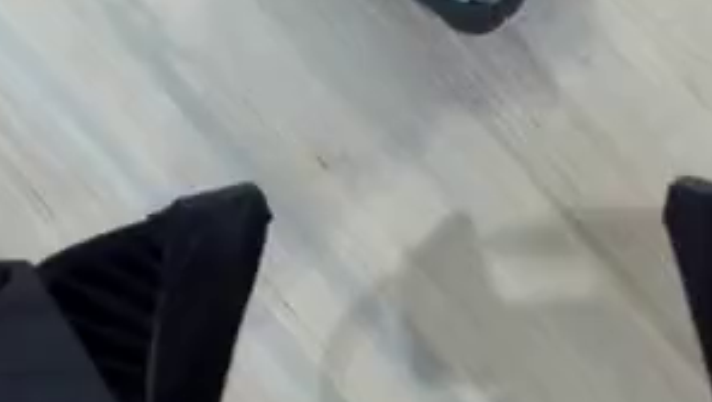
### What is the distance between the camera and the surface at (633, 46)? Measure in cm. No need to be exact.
around 42 cm

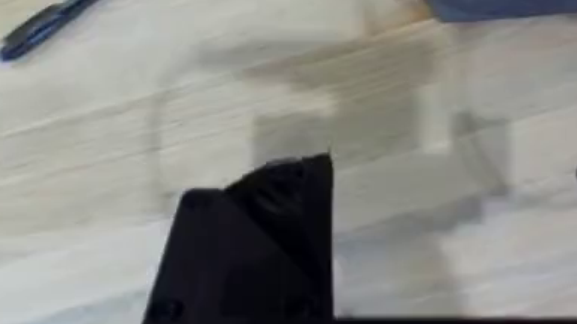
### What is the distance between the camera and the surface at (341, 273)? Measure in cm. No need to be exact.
around 42 cm

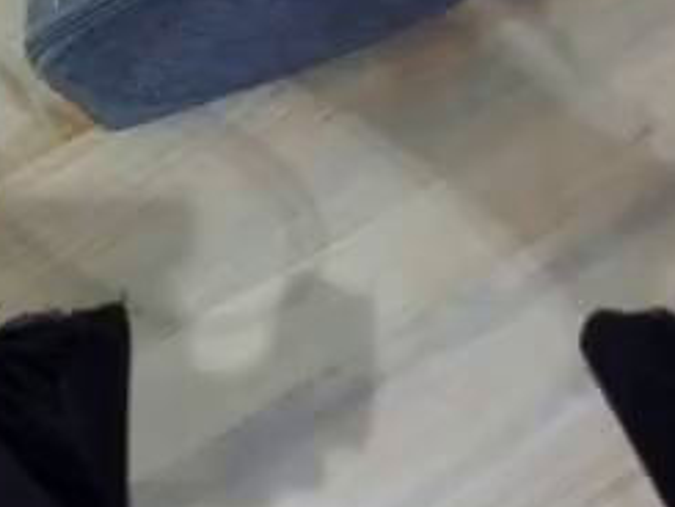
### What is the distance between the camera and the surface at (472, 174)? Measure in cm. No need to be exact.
around 46 cm

